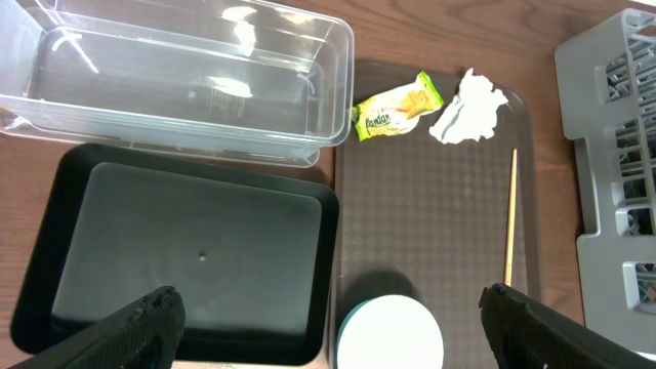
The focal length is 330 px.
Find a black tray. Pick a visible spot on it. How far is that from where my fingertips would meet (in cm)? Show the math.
Where the fingertips would meet: pixel (327, 302), depth ≈ 9.5 cm
Black tray: pixel (158, 220), depth ≈ 34.8 cm
Forward = object depth - fingertip depth = 34.8 - 9.5 = 25.3 cm
Right of the fingertips ≈ -18.0 cm
Down from the fingertips ≈ 0.4 cm
Straight-line distance = √(forward² + right² + down²) = √(25.3² + (-18.0)² + 0.4²) = 31.1 cm
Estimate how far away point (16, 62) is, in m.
0.315
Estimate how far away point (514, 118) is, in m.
0.500
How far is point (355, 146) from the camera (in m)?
0.424
